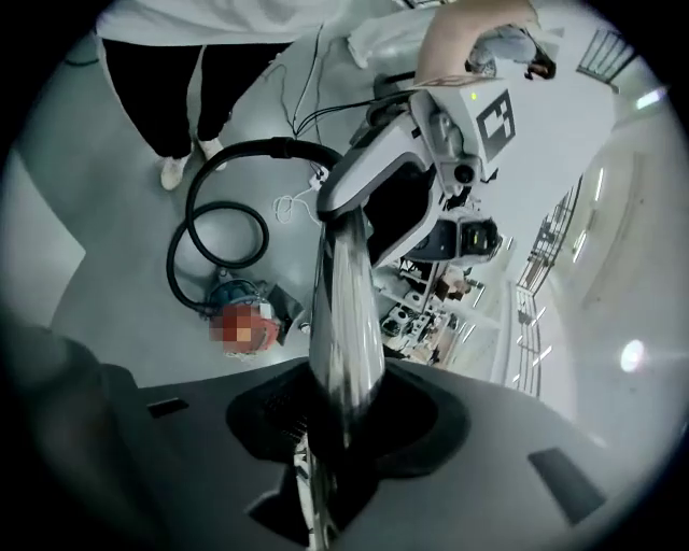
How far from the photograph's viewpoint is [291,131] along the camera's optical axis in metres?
0.840

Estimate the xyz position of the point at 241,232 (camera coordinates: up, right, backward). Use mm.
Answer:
(283, -659, -871)

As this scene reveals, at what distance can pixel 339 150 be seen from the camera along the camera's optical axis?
1149 millimetres

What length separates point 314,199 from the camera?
3.846ft

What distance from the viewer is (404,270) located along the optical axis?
3.082 metres

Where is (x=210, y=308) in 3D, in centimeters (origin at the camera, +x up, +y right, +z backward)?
(-13.7, -65.3, -62.3)

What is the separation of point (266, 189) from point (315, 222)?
463mm

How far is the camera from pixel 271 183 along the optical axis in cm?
89.7

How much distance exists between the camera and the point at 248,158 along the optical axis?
0.736m

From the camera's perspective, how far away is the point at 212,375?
95.7cm

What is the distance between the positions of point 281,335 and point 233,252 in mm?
587

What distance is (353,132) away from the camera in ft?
3.815

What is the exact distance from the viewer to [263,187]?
2.847 ft

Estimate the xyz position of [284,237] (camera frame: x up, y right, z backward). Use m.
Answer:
(0.302, -0.465, -1.108)
